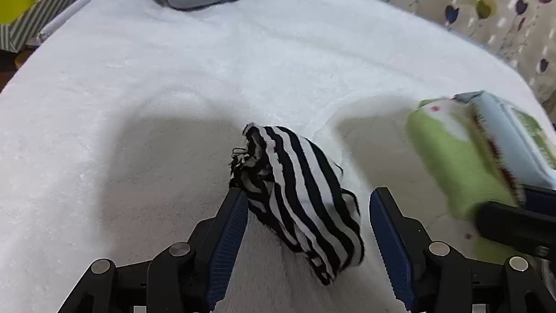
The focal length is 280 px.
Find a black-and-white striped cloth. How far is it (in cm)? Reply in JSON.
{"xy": [291, 184], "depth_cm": 12.8}
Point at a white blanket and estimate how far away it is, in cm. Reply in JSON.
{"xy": [102, 151], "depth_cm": 14.5}
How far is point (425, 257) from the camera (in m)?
0.073
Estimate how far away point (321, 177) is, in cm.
13.3
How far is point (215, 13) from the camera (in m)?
0.279
